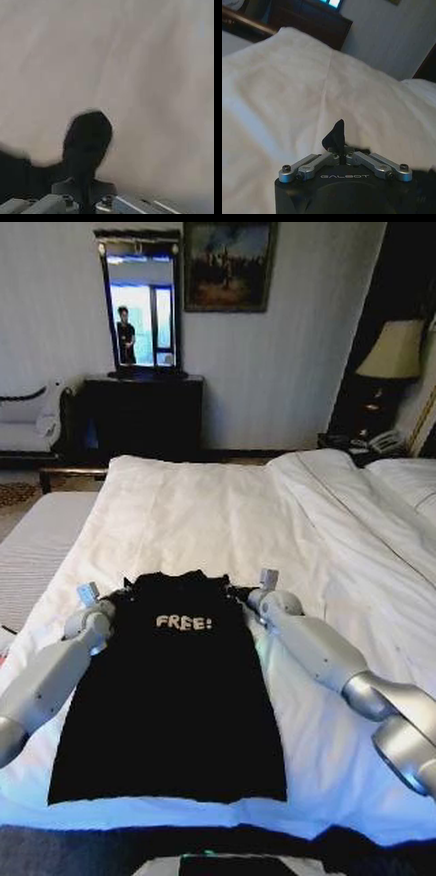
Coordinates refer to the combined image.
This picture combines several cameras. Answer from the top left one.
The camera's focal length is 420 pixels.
Tell me if the surface at (12, 53) is farther away than the surface at (212, 66). Return JSON.
Answer: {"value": true}
Work out how far the surface at (24, 53) is from the camera's viewpoint. (in centimeters) Return JSON.
Answer: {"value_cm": 46.4}
what is distance of the surface at (38, 37) to the camera
(in centimeters) Return JSON.
Answer: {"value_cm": 48.5}
The surface at (36, 40) vs the surface at (69, 94), which is nearer the lens? Return JSON.
Answer: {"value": "surface at (69, 94)"}
From this vantage point, how far off is the surface at (135, 13), in centimeters? Return JSON.
Answer: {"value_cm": 44.9}
how far away is the surface at (36, 40) from the surface at (38, 37)
(in centimeters) Return JSON.
Answer: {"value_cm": 0.7}
